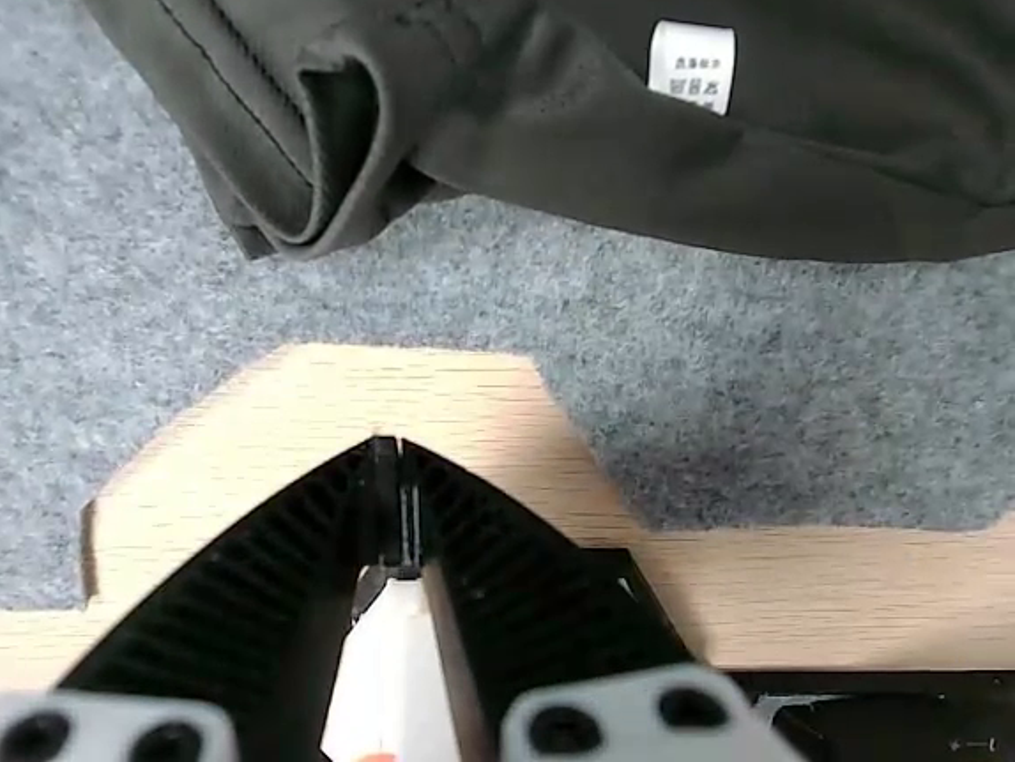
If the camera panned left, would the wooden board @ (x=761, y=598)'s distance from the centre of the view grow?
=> Yes
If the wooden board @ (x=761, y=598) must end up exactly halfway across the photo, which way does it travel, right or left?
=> Left
